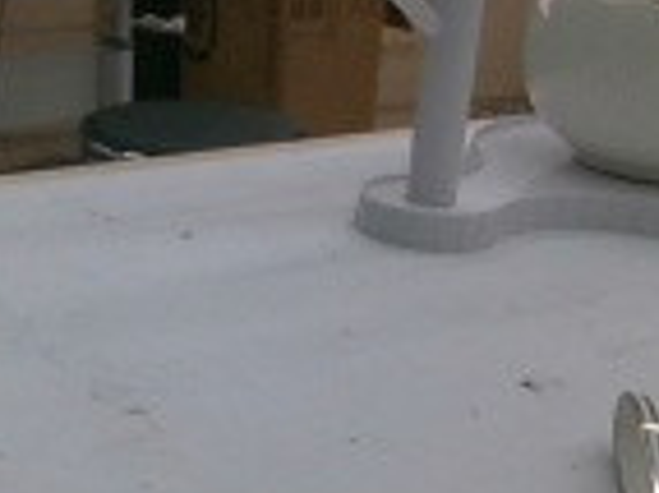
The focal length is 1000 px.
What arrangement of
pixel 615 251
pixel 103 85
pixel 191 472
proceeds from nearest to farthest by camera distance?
1. pixel 191 472
2. pixel 615 251
3. pixel 103 85

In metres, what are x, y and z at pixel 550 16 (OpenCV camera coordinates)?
(0.091, -0.097, 0.459)

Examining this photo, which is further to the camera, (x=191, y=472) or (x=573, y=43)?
(x=573, y=43)

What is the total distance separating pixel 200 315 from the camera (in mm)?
330

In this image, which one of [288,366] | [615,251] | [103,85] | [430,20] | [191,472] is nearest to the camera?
[191,472]

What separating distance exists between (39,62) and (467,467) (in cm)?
197.3

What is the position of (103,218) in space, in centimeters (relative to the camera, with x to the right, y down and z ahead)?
(-9.5, -1.2, 41.4)

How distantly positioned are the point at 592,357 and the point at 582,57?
0.16m

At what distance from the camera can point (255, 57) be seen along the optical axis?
2.10m

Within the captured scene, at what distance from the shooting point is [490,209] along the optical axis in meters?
0.42

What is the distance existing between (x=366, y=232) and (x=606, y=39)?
124 millimetres

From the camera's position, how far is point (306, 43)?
2.09 meters

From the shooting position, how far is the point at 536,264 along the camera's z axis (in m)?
0.41

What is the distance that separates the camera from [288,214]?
44.3 centimetres

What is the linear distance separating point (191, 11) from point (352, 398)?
2.00m

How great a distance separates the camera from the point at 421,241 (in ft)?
1.33

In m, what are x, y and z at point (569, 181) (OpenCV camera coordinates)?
(0.101, -0.027, 0.465)

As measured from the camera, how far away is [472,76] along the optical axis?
0.41 meters

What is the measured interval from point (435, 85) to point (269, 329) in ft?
0.43

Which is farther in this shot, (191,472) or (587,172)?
(587,172)

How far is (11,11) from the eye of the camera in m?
2.02
